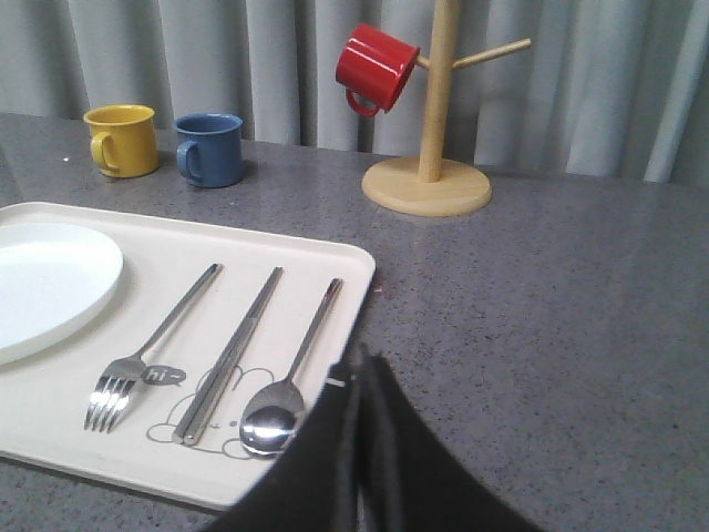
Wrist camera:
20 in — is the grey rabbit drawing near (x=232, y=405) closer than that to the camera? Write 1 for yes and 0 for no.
1
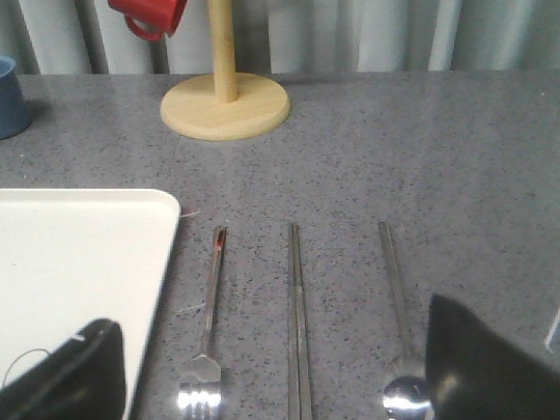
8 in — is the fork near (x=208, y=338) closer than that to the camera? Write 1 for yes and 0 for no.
0
